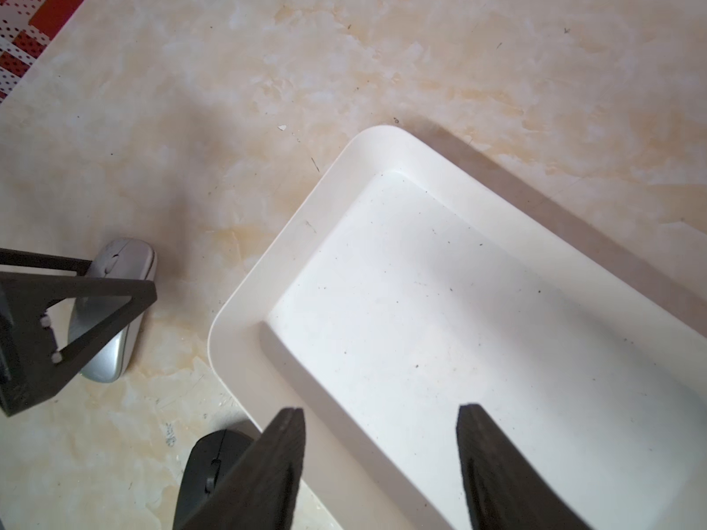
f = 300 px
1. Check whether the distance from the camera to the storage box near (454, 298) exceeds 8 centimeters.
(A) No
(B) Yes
B
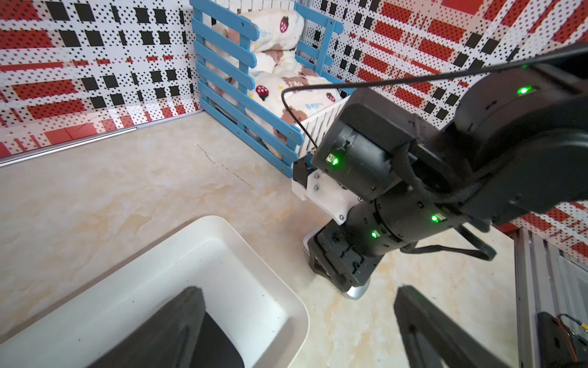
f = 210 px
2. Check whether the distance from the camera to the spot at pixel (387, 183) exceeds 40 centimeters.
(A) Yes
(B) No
B
